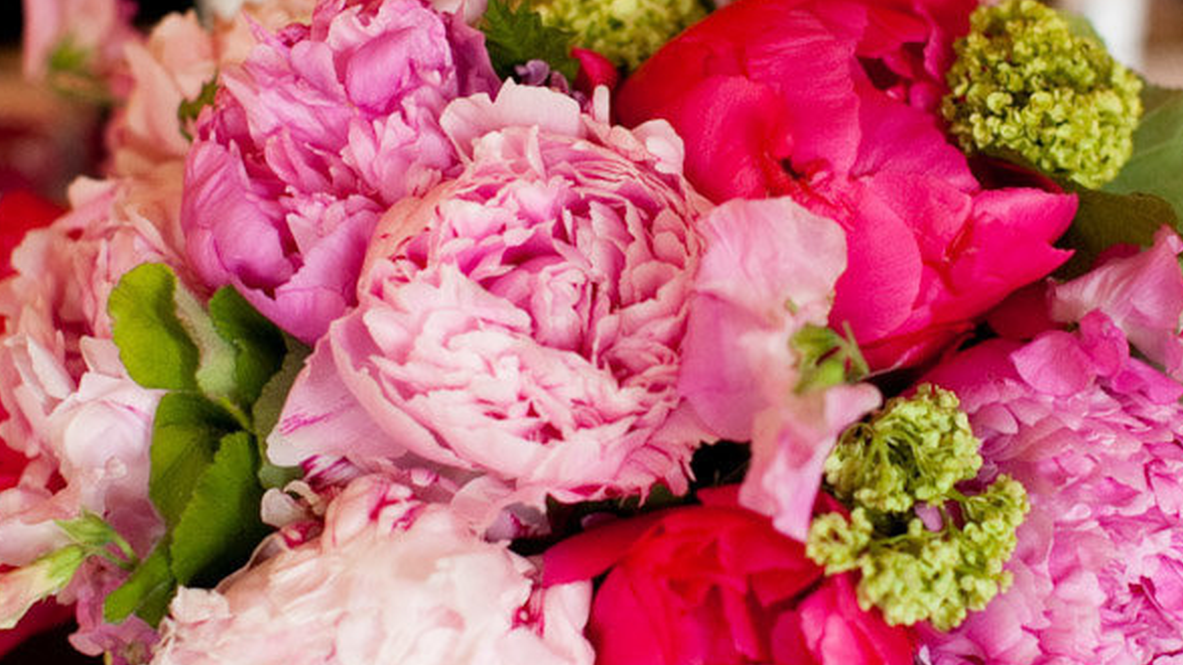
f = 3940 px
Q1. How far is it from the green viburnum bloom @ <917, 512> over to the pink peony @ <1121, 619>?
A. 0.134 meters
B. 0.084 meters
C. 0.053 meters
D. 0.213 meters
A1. C

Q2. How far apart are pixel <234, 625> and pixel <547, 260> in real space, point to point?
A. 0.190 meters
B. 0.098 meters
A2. B

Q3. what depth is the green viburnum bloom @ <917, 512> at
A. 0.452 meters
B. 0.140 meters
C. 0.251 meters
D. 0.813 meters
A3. D

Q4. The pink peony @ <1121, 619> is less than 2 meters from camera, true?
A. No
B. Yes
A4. B

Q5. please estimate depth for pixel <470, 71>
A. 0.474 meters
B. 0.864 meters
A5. B

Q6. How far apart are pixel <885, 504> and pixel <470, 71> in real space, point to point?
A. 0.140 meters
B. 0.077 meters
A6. A

